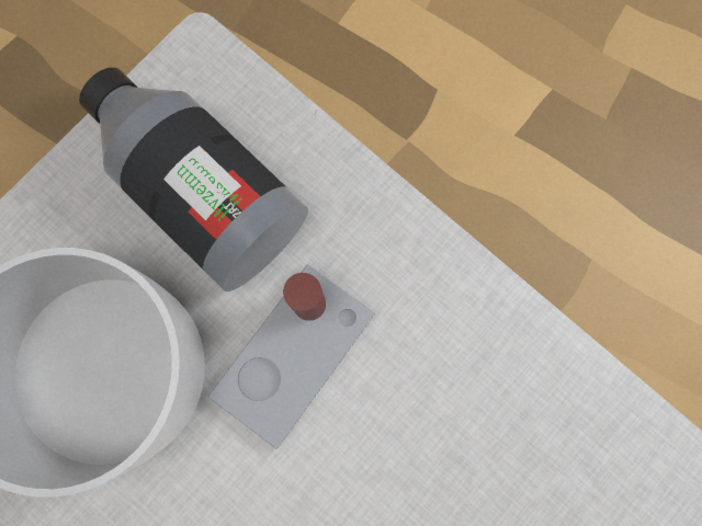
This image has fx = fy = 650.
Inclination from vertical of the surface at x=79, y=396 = 90 deg
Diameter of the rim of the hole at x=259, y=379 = 2.4 centimeters
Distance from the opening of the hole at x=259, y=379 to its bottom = 0.4 centimeters
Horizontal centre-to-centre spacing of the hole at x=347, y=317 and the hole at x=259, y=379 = 5.9 centimeters
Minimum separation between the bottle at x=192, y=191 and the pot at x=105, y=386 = 2.2 centimeters
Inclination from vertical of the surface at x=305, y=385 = 90 deg
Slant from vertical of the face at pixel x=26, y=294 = 3 deg
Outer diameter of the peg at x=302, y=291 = 1.9 centimeters
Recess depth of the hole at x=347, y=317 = 0.4 centimeters
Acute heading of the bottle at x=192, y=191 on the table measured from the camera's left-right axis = 44 deg
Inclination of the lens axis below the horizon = 80 deg
